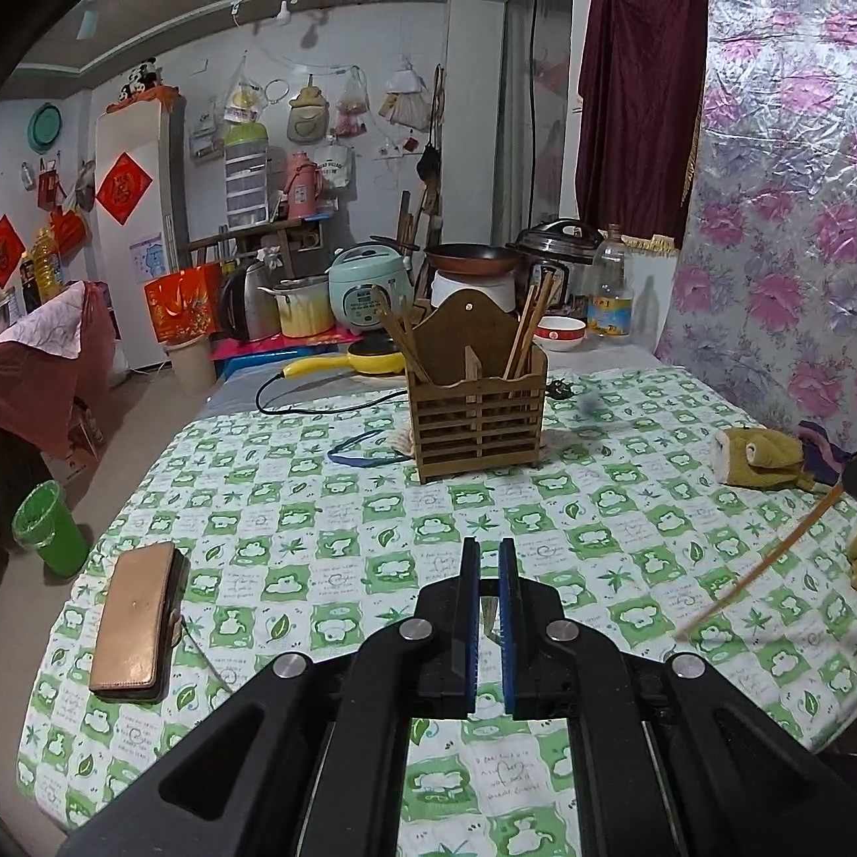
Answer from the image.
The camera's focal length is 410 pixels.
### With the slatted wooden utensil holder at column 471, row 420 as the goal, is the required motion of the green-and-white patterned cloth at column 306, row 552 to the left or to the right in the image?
right

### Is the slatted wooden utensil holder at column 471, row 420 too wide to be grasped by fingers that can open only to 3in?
yep

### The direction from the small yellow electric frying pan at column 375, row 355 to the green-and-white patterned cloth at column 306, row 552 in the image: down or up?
down

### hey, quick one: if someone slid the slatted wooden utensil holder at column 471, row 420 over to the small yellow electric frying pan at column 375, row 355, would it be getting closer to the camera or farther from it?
farther

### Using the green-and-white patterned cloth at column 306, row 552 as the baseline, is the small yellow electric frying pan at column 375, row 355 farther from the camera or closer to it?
farther

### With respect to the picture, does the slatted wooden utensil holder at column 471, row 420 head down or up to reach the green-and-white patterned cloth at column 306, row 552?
down

